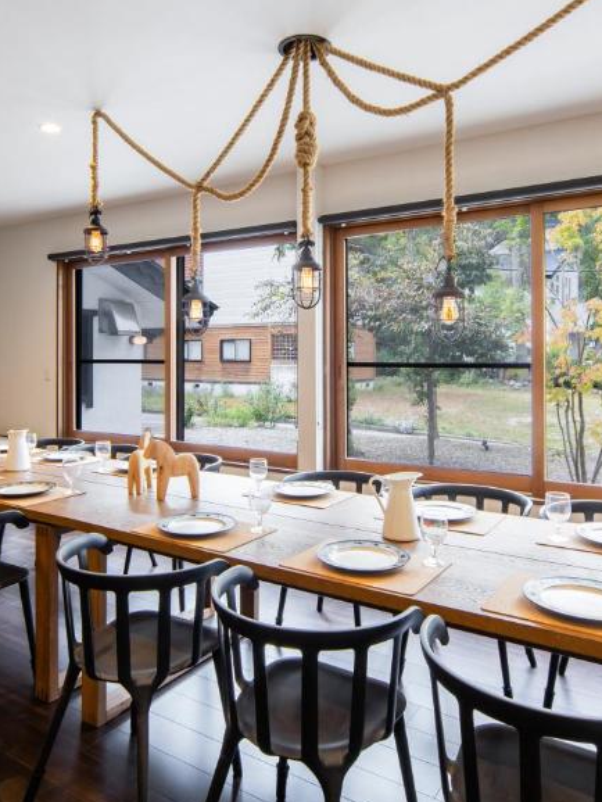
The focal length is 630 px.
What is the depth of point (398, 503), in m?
2.133
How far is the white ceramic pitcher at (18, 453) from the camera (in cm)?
331.8
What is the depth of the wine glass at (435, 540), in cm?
183.0
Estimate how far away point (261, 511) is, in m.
2.211
